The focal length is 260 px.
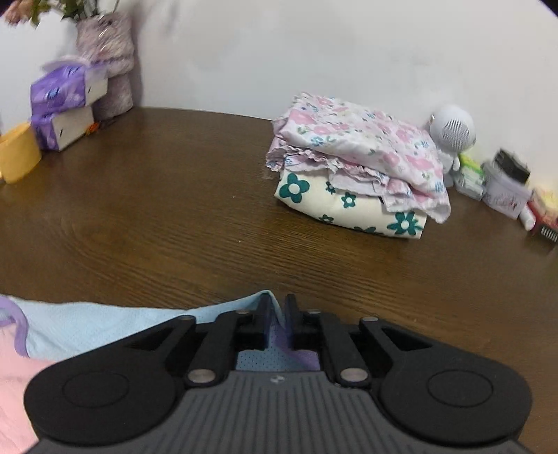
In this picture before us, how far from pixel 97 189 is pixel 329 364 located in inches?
12.86

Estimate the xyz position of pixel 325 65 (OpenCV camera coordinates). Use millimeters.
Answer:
(77, -283, 364)

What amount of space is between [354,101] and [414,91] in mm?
110

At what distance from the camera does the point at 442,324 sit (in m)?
0.189

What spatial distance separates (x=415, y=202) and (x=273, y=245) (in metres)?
0.134

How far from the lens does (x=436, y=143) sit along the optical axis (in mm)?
347

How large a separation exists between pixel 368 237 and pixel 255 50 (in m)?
0.372

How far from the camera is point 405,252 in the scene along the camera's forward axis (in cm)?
24.5

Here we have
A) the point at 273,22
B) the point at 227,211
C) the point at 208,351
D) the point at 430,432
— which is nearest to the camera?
the point at 430,432

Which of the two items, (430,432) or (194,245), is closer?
(430,432)

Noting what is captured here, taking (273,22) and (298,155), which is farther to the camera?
(273,22)

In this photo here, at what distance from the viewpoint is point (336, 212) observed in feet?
0.778

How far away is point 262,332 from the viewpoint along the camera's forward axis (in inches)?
3.43

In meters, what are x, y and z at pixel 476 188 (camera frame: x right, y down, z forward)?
(0.335, -0.079, 0.346)

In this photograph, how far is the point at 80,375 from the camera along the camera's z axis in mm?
43

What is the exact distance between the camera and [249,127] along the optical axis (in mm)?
412

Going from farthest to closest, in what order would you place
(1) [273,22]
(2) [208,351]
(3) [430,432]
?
(1) [273,22] > (2) [208,351] > (3) [430,432]

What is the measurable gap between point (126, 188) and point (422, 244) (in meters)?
0.347

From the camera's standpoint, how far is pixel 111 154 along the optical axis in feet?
1.058

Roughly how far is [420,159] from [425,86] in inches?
9.31

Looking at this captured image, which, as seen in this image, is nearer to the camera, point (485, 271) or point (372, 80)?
point (485, 271)

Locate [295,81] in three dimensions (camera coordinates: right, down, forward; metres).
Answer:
(0.028, -0.267, 0.397)

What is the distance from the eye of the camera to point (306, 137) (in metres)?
0.209
